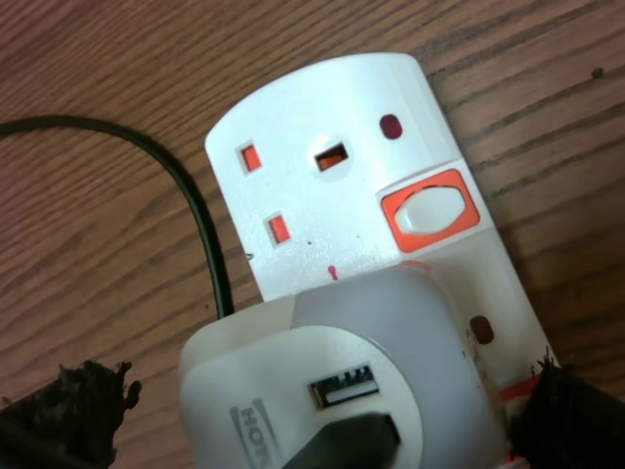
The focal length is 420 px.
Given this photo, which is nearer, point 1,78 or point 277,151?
point 277,151

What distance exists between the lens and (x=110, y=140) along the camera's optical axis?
0.177 metres

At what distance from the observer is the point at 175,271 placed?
16.7cm

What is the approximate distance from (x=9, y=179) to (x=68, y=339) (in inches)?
3.16

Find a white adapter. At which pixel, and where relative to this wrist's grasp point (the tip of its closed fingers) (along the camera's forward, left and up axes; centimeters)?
[333,365], offset (-1.7, 0.0, 1.0)

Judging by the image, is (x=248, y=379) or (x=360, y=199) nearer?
(x=248, y=379)

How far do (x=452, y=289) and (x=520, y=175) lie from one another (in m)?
0.043

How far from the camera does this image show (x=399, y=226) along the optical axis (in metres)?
0.106

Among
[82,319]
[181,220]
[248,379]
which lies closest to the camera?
[248,379]

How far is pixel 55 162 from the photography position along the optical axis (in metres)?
0.189

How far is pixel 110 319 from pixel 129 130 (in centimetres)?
7.9

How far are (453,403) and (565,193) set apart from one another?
0.074m

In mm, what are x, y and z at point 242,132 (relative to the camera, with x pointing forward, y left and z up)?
(123, 20, 30)

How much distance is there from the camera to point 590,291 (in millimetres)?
111

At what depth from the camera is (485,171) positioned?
121mm

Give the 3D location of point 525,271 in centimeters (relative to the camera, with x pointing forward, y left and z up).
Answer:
(11.7, -6.1, -1.1)

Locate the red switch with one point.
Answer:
(427, 215)

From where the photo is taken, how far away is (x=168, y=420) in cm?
17.1

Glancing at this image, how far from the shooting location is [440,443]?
0.236 feet
